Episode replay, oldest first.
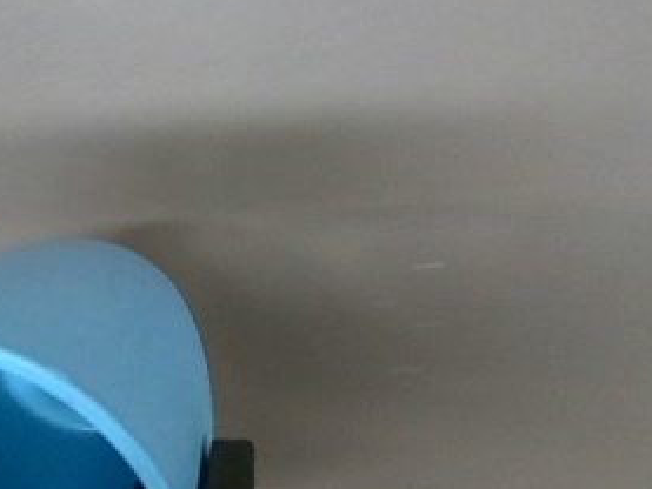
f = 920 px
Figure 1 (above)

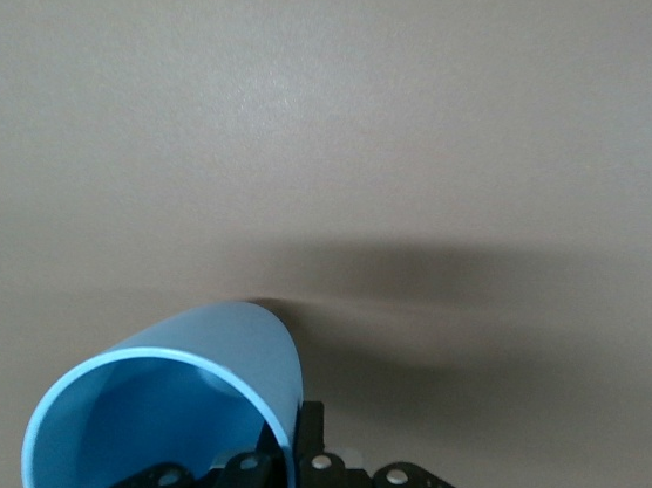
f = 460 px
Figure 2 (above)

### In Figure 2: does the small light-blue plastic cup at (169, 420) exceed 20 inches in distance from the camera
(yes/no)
no

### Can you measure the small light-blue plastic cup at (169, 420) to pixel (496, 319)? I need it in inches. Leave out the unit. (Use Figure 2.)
6.7

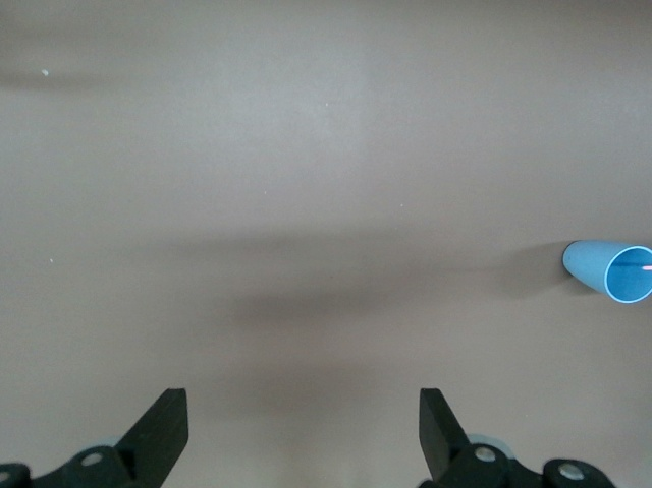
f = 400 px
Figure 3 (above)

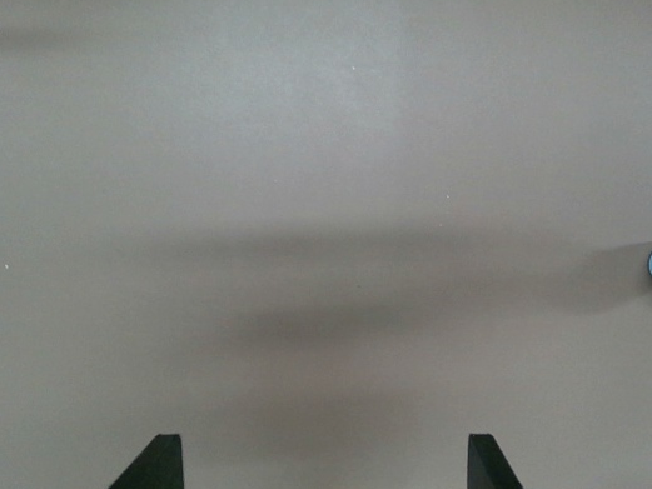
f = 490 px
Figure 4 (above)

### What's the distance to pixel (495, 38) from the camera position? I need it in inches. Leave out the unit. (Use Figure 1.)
10.7

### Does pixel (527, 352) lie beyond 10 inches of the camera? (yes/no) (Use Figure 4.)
yes

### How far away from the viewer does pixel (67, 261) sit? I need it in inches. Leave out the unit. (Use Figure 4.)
22.0

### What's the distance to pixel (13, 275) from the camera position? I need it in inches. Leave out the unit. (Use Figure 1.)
7.1

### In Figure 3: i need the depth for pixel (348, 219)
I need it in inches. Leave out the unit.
22.5

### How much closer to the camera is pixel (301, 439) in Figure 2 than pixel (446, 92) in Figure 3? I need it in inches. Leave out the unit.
16.2

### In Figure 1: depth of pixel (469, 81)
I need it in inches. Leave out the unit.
10.8

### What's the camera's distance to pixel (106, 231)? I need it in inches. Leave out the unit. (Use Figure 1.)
10.8

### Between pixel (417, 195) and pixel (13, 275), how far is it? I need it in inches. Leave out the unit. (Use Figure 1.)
5.4

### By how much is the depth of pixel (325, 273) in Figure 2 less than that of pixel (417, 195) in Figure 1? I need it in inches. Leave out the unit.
1.6

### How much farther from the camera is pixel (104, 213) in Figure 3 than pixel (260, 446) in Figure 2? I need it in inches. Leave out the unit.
16.2

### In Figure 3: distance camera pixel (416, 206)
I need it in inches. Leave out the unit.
22.7

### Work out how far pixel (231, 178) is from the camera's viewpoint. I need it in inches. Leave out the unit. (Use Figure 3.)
21.4

